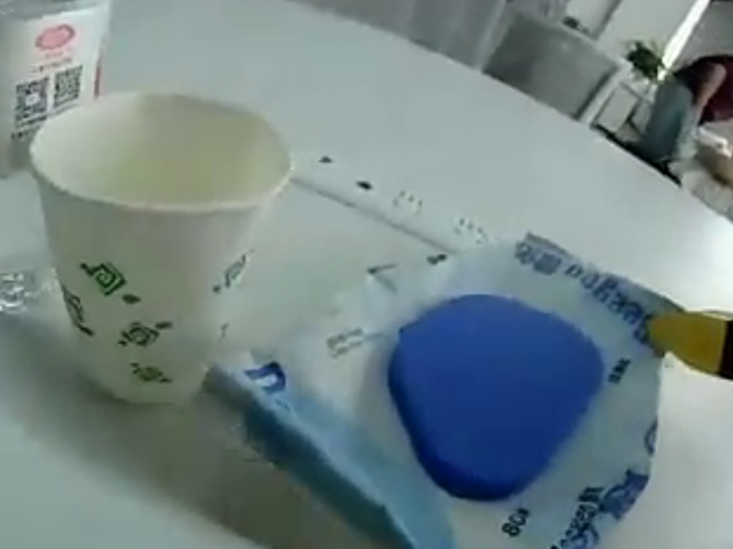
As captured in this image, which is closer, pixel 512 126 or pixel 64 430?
pixel 64 430

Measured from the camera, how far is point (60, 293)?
0.574 feet

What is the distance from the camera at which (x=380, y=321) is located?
0.182 metres

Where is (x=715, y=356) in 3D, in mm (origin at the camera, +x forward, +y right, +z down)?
(166, 142, 31)

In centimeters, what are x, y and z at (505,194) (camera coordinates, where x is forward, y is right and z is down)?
(33.2, 9.4, -5.7)

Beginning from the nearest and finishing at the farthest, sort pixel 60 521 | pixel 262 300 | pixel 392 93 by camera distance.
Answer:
pixel 60 521, pixel 262 300, pixel 392 93

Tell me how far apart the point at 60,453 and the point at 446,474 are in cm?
12.2

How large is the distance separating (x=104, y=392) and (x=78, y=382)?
11mm

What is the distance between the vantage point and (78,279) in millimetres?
120

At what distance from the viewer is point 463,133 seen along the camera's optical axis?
40.3 cm

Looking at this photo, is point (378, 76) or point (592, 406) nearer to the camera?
point (592, 406)

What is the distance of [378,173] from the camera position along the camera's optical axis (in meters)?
0.304

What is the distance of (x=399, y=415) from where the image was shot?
0.498 ft

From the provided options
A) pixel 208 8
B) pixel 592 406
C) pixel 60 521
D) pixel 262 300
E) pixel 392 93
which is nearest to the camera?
pixel 60 521

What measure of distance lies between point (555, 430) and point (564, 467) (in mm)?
14

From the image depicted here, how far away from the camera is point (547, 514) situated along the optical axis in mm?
139

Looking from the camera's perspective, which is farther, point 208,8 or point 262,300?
point 208,8

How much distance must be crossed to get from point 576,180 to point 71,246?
0.396 meters

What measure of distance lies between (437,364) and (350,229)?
0.103 metres

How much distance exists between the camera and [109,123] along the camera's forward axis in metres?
0.142

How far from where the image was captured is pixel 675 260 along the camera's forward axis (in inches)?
13.97

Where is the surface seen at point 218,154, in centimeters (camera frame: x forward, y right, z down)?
(15.3, -4.8, -3.9)

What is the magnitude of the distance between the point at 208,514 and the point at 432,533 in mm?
65
